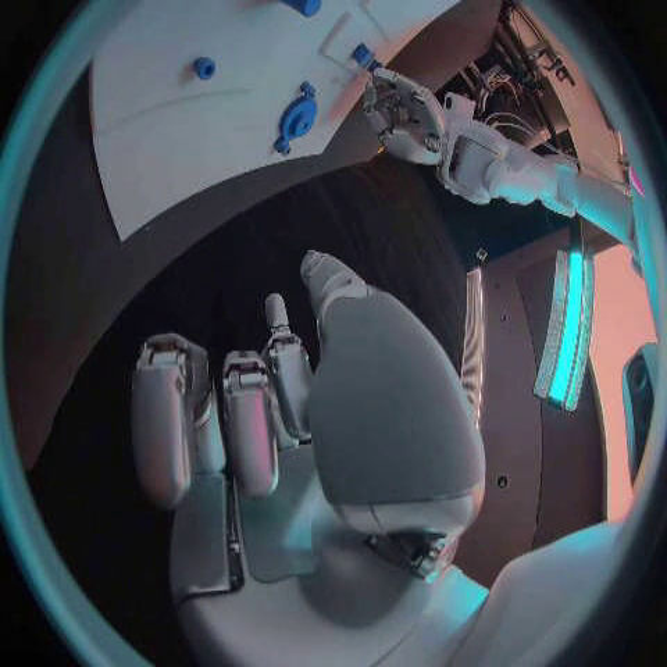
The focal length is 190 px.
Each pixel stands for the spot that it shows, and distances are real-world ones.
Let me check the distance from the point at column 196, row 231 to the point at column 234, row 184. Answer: 8.6 cm
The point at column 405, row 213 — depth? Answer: 140.7 cm
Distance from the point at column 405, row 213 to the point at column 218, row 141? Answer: 162.7 cm
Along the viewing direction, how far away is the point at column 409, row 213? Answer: 146.0 cm
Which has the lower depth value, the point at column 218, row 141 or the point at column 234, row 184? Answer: the point at column 218, row 141
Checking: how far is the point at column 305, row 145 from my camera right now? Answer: 27.7 cm
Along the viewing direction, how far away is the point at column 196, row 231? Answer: 24.3 cm
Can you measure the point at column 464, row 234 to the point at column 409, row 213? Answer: 142.9 cm
